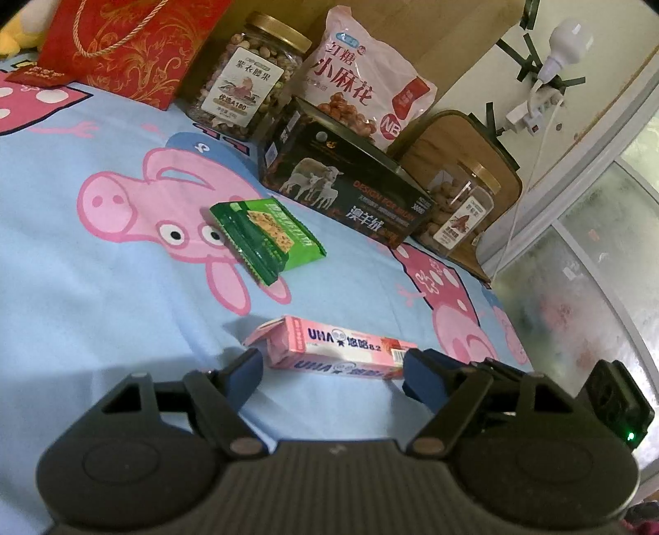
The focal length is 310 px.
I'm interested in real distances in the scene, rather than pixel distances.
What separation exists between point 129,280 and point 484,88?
2.034 feet

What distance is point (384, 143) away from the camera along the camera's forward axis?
421mm

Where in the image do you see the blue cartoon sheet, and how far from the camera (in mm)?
[103,309], 109 mm

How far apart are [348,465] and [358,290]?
213 mm

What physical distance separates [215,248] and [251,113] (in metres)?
0.214

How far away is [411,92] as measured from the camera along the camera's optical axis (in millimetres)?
412

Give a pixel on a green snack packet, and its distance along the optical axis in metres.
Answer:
(268, 243), 0.193 metres

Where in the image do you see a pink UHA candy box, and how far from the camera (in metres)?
(329,350), 0.155 metres

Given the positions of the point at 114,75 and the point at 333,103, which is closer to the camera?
the point at 114,75

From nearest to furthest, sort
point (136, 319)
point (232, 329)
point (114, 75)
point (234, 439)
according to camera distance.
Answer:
1. point (234, 439)
2. point (136, 319)
3. point (232, 329)
4. point (114, 75)

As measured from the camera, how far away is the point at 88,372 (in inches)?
3.53

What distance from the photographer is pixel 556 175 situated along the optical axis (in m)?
0.612

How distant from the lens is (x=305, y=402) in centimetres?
15.6

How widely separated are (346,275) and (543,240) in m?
0.643

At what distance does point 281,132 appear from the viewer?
0.282 m

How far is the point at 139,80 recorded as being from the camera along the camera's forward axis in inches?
8.81

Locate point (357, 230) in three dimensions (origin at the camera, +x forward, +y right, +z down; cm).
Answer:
(35.2, 2.3, -6.1)

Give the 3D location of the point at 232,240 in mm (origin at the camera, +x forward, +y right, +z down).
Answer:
(191, -69, -28)

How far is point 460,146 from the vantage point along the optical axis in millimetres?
523
